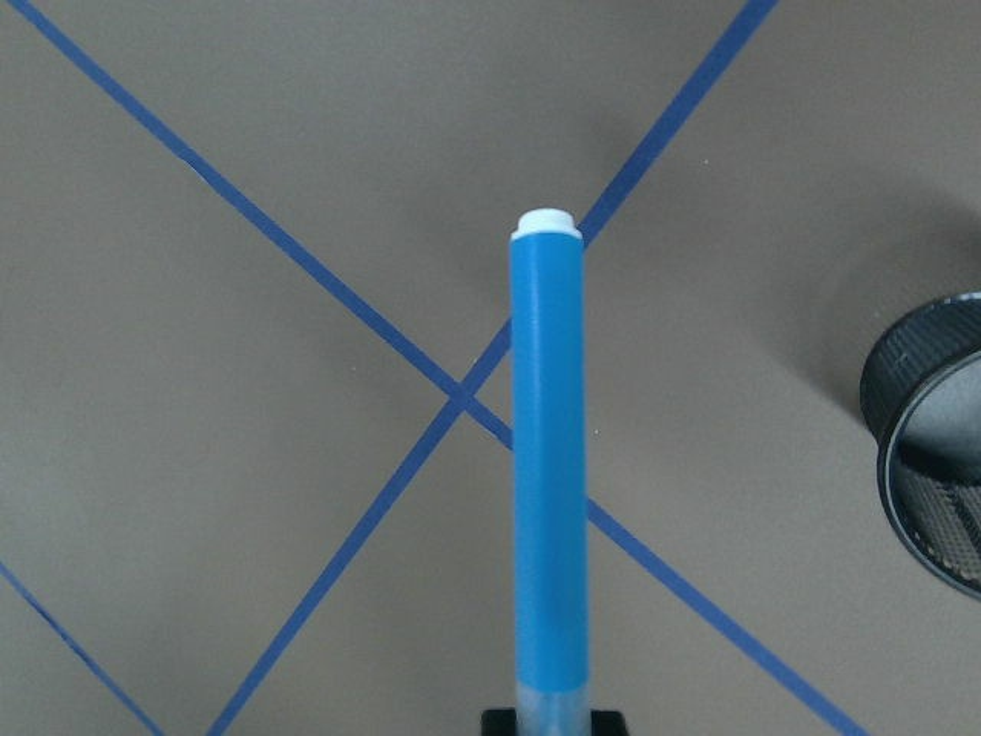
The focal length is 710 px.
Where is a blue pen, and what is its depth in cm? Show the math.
Pixel: (546, 241)
Edges: (515, 472), (584, 471)
Span in pixels = √((584 − 515)² + (472 − 471)²) = 69 px
Physical span ≈ 1.4 cm
Distance = focal length × physical span / span in pixels = 710 × 1.4 / 69 = 14.4 cm
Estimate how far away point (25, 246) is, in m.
0.480
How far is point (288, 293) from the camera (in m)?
0.410
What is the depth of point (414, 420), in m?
0.396
